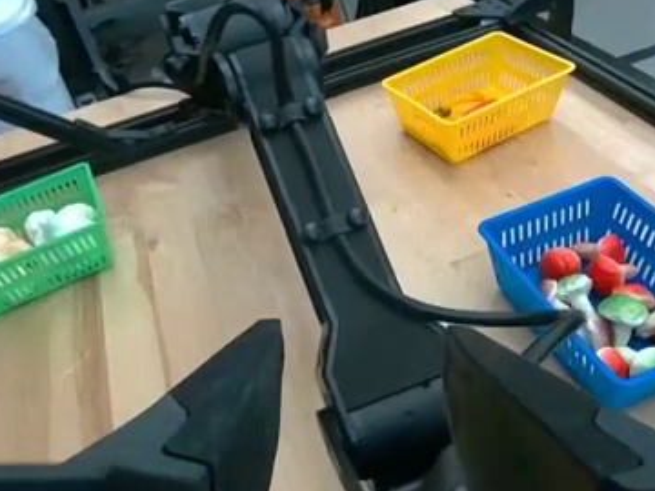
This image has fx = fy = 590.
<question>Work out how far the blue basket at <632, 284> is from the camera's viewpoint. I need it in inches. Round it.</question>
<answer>Estimated at 16 in.</answer>
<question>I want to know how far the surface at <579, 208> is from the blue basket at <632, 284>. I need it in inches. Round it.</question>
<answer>They're about 3 in apart.</answer>
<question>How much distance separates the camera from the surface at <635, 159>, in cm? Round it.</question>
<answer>Roughly 54 cm.</answer>
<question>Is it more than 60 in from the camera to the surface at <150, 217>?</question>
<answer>No</answer>
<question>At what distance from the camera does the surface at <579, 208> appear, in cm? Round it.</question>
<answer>I'd estimate 44 cm.</answer>
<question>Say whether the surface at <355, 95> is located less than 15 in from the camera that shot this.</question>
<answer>No</answer>
